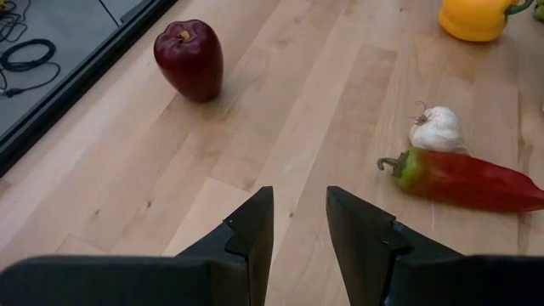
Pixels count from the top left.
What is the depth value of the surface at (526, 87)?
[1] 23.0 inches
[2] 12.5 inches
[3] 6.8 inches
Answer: 2
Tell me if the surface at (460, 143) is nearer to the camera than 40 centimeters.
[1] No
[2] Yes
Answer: 2
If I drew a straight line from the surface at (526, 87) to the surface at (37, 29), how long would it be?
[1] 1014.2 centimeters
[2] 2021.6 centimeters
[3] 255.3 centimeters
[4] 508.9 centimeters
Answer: 3
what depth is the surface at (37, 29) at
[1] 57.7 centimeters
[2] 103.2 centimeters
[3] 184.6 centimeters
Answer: 3
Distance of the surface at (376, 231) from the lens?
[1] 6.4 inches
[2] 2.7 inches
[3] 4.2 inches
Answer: 2
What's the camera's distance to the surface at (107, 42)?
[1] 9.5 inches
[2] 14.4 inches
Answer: 2
